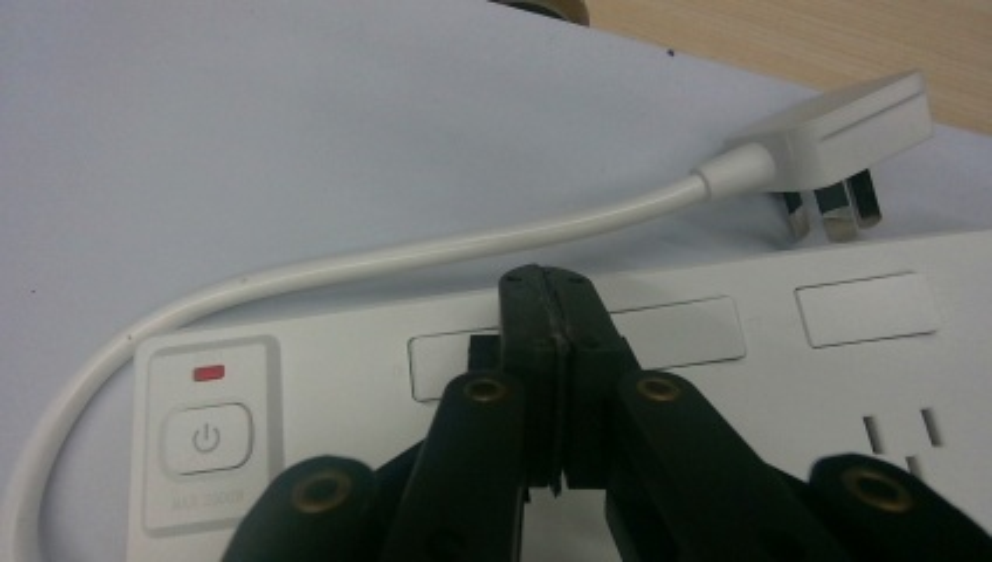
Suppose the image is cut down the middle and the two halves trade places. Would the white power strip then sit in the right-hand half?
No
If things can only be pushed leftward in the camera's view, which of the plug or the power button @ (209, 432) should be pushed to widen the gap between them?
The power button
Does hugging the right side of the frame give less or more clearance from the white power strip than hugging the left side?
Less
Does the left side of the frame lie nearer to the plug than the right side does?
No
